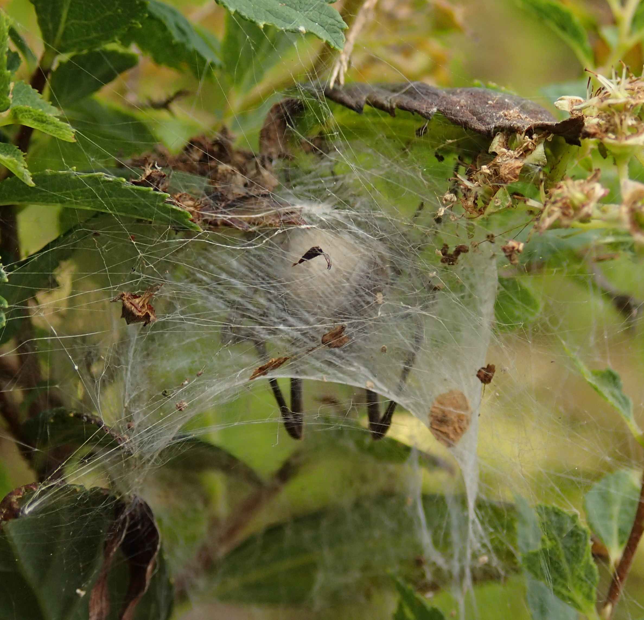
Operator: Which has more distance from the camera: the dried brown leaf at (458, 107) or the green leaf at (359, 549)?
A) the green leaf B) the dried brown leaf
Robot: A
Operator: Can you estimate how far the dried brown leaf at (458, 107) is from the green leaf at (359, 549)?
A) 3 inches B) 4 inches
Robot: A
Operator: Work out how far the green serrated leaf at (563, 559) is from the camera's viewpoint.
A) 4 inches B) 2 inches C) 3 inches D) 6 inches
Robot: A
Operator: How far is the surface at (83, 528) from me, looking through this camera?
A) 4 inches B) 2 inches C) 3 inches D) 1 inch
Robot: A
